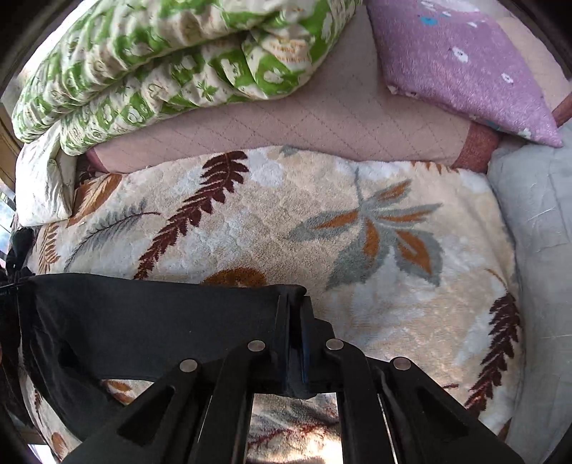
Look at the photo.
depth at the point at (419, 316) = 17 cm
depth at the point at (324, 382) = 7 cm
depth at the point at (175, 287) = 19 cm
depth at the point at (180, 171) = 27 cm
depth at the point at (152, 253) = 23 cm
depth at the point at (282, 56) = 10 cm
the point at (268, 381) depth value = 7 cm
